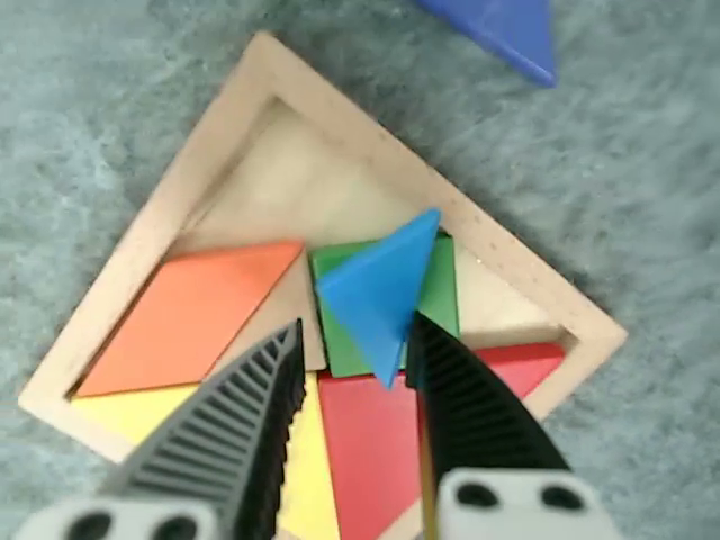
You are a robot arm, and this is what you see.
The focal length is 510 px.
Operator: Does the camera see the orange parallelogram @ 186,315 at a greater distance than the dark blue triangle @ 500,28? (Y/N)
Robot: Y
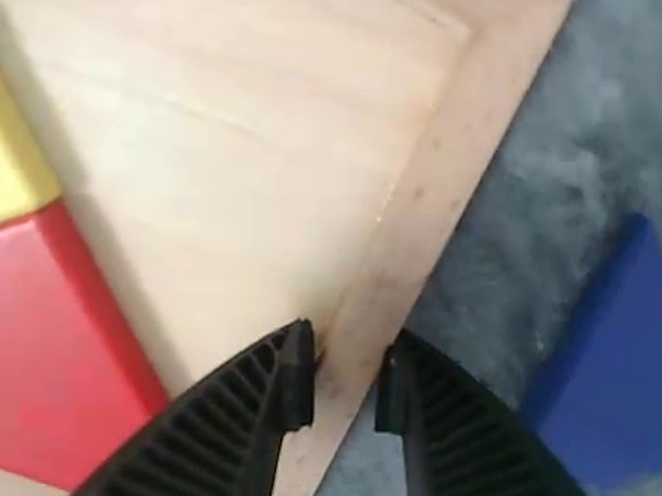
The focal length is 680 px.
Operator: Does the camera see point 83,443 at a greater distance than point 314,89? (Y/N)
Robot: Y
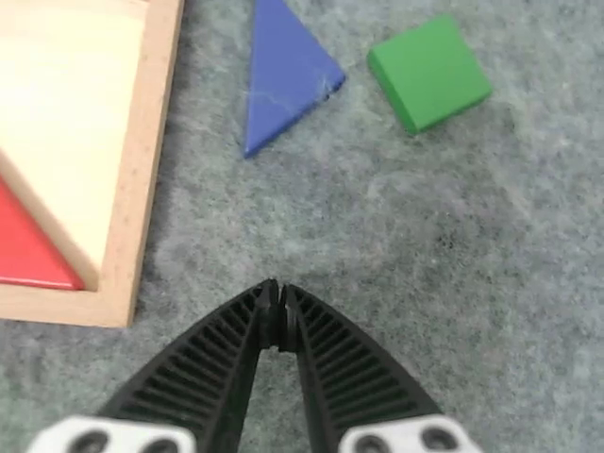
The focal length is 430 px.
Operator: Does the camera see the tray @ 142,160 at a greater distance than point 365,73? (Y/N)
Robot: N
